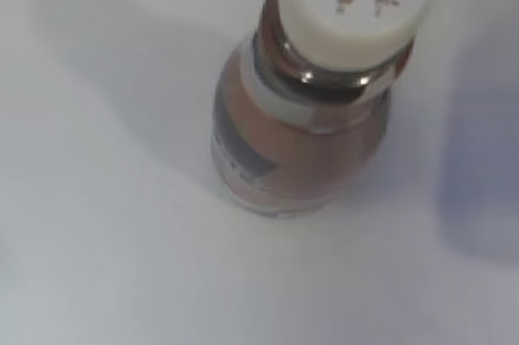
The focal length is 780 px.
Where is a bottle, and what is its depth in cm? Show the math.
Pixel: (303, 87)
Endpoints: (251, 38), (389, 84)
Span in the image = √((389 - 251)² + (84 - 38)²) = 145 px
Actual span ≈ 3.8 cm
Distance from the camera = focal length × actual span / span in the image = 780 × 3.8 / 145 = 20.4 cm
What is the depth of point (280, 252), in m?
0.323
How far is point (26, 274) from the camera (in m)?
0.327
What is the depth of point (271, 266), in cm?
32.2
